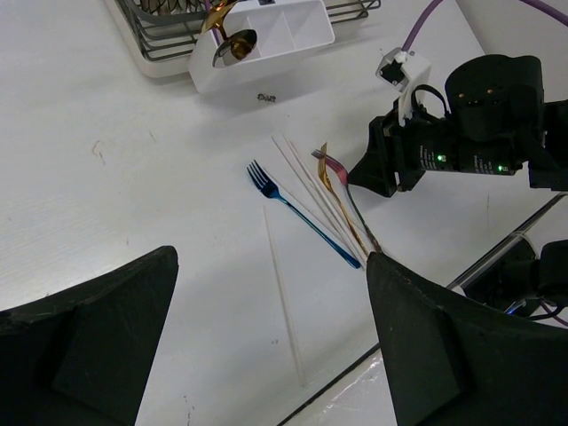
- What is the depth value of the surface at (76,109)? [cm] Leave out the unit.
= 40.6
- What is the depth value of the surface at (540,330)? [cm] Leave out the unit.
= 6.1
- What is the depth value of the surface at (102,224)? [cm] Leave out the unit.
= 38.9
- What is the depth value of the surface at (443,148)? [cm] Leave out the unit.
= 36.7
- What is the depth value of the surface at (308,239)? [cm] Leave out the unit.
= 48.3
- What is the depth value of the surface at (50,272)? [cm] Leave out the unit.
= 36.0
